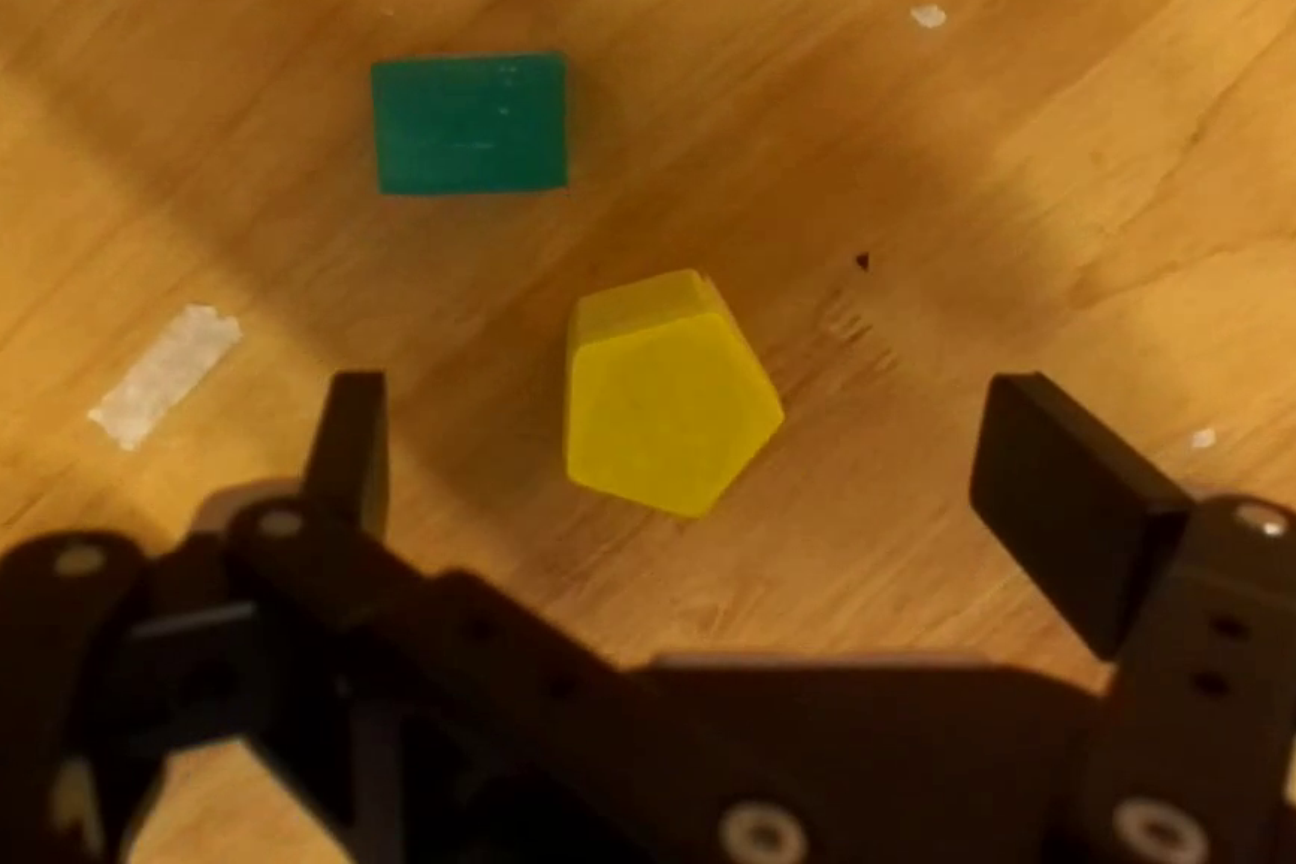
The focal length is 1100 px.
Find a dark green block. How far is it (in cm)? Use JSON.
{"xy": [471, 126], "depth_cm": 19.2}
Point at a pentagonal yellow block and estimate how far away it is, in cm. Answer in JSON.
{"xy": [673, 410], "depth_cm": 19.4}
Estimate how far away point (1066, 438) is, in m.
0.137
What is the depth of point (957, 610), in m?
0.246
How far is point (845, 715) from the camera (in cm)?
8.9
